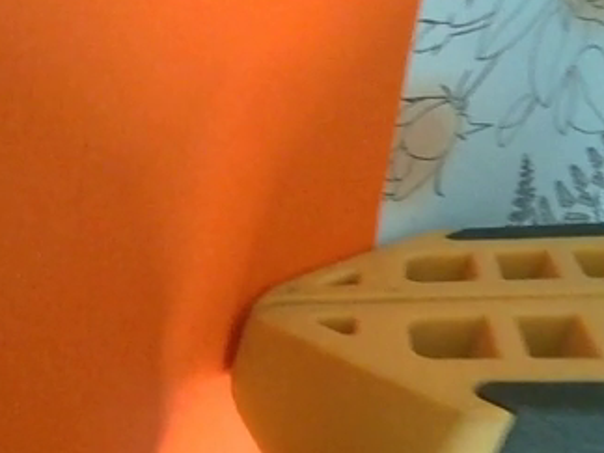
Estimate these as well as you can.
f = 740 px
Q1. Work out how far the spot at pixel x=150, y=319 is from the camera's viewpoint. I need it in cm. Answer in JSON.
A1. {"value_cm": 9.0}

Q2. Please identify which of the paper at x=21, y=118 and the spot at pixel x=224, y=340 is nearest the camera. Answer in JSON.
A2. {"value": "paper at x=21, y=118"}

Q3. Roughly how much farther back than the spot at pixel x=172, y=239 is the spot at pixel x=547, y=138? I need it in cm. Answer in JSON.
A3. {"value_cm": 5.7}

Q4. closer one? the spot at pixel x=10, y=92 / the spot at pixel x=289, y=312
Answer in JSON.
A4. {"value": "spot at pixel x=10, y=92"}

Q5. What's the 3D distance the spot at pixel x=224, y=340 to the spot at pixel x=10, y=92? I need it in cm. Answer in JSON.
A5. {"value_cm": 5.1}

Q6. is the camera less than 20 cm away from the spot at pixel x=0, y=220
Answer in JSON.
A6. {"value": true}

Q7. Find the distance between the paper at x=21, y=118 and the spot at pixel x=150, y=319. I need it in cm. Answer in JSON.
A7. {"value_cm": 3.3}

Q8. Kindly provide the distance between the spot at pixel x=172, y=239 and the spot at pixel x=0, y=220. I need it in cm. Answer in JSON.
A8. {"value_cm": 2.3}

